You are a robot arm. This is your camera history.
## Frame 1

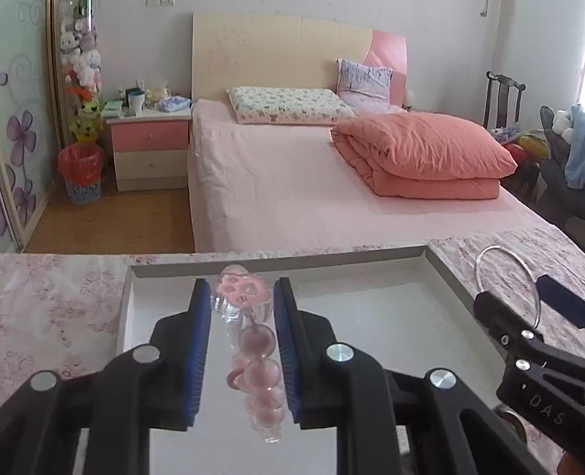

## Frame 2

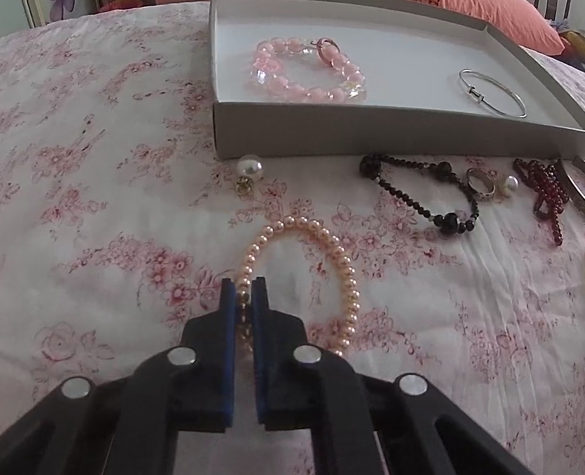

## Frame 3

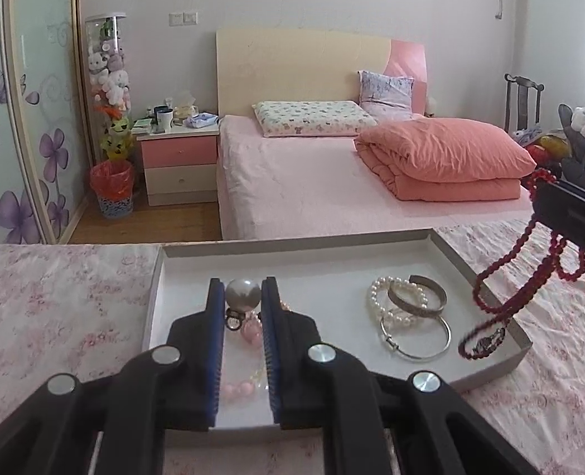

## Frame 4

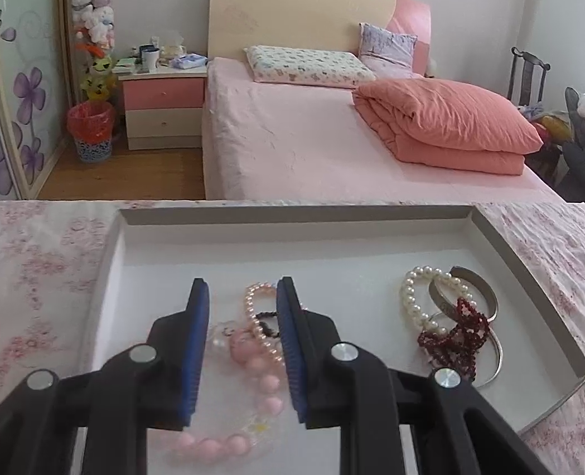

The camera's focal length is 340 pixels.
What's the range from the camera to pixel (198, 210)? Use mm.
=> 243 mm
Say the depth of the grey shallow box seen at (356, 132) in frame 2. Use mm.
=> 163 mm
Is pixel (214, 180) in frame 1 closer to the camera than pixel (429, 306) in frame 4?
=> Nope
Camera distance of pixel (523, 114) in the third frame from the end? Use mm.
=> 242 mm
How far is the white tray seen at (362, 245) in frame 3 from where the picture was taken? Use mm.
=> 393 mm
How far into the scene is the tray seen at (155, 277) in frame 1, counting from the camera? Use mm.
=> 296 mm
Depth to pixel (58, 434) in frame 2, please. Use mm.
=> 43 mm
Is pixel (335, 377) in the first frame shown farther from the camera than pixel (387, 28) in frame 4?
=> Nope
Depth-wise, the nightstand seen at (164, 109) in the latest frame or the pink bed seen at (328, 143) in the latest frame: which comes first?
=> The pink bed
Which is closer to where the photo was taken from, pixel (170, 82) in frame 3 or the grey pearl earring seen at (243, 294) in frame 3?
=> The grey pearl earring seen at (243, 294) in frame 3
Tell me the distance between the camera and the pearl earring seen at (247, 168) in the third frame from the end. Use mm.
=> 156 mm
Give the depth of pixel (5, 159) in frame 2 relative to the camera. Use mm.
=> 149 mm
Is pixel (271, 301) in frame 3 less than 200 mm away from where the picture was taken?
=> Yep
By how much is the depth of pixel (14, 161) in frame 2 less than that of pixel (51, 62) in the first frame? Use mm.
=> 1279 mm
